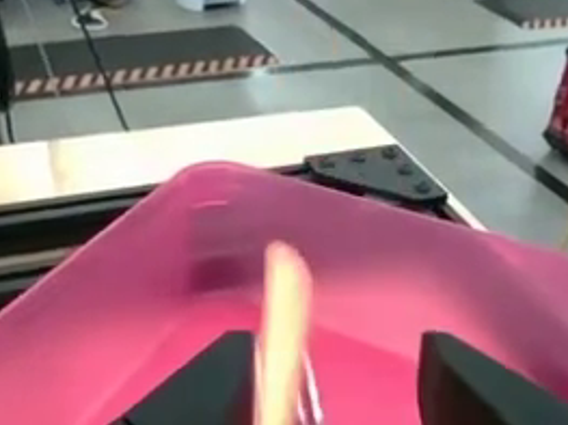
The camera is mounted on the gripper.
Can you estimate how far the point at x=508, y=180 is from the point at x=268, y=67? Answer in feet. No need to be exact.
4 feet

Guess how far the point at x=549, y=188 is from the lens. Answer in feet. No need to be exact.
7 feet

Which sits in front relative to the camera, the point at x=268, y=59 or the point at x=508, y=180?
The point at x=508, y=180

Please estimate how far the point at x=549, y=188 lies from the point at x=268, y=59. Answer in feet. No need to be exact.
4 feet

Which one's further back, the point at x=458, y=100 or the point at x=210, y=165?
The point at x=458, y=100

